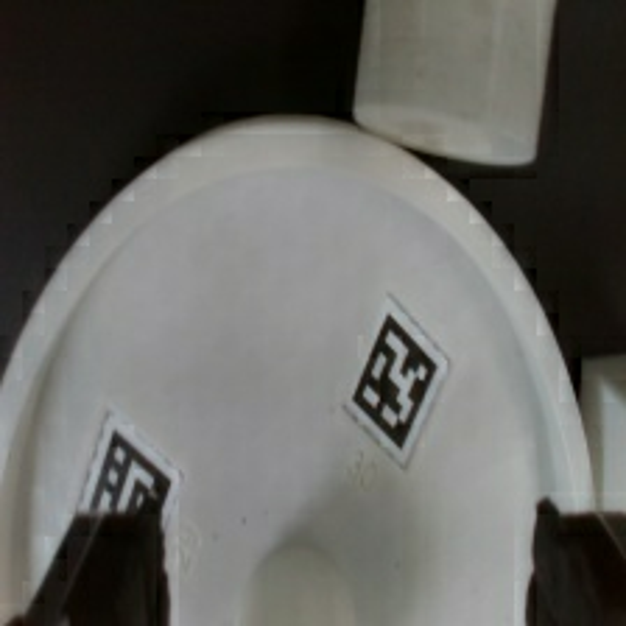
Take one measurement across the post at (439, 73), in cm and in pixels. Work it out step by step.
Physical size ≈ 4.0 cm
Edge pixels: (357, 64), (543, 86)
Apparent size = √((543 − 357)² + (86 − 64)²) = 187 px
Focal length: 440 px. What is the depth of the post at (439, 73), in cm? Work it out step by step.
Distance = focal length × physical size ÷ apparent size = 440 × 4.0 ÷ 187 = 9.4 cm
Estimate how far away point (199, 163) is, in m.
0.116
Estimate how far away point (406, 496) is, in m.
0.150
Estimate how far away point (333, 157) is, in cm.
11.7
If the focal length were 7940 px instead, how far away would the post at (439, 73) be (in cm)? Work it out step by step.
Distance = focal length × physical size ÷ apparent size = 7940 × 4.0 ÷ 187 = 169.8 cm
